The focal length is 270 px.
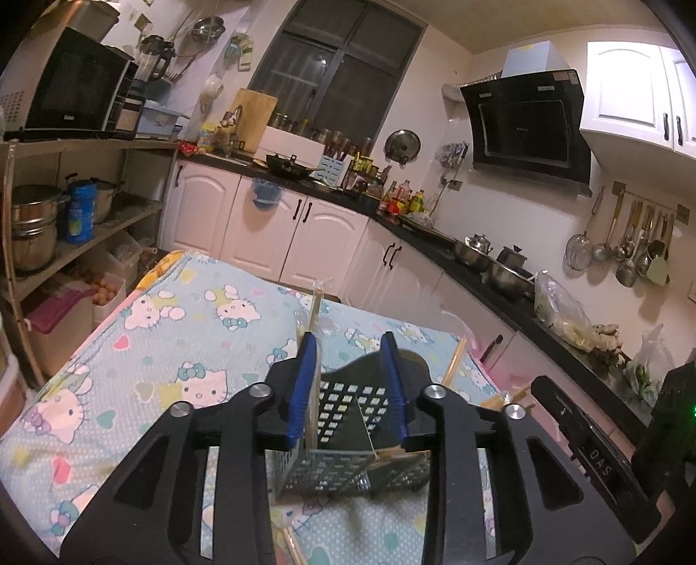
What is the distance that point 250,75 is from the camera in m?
1.512

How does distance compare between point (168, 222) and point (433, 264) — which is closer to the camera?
point (433, 264)

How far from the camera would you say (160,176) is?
3.890ft

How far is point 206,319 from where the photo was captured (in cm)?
39.6

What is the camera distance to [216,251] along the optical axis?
1.510m

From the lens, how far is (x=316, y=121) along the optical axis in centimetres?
190.4

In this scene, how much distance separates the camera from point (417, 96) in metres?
1.873

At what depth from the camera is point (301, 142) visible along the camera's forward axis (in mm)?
1855

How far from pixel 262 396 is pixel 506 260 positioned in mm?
1277

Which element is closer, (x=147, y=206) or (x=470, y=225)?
(x=147, y=206)

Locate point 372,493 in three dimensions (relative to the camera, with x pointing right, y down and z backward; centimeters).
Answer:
(2.8, 24.1, -22.7)

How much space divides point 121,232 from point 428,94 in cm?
246.4

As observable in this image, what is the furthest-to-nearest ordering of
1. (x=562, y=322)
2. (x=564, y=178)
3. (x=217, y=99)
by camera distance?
(x=217, y=99) → (x=564, y=178) → (x=562, y=322)

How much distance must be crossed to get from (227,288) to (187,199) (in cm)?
116.0

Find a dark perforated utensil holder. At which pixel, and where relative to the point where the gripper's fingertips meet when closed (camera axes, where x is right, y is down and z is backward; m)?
(348,439), offset (0.001, 0.118, -0.090)

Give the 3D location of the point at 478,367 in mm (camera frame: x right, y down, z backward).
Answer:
(337, 232, -602)

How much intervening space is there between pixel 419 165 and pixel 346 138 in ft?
2.139

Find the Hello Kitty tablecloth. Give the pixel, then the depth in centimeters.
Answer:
[174, 348], 30.7 centimeters

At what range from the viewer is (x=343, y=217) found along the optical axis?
1.616 meters
